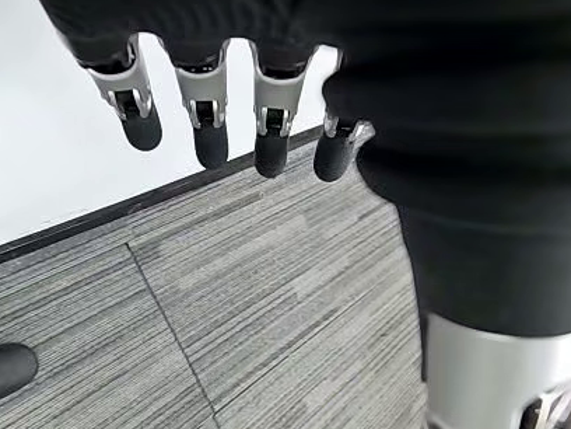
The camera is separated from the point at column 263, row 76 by 6 inches.
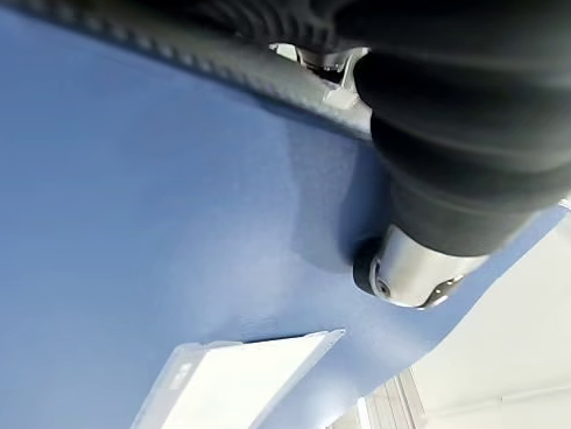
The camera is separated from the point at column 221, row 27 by 3 inches.
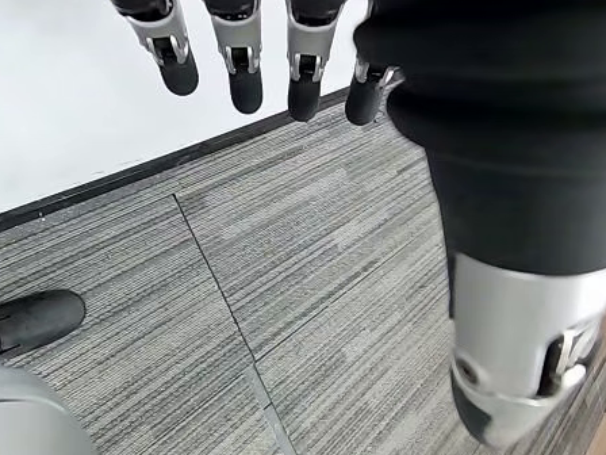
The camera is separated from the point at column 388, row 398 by 33 inches.
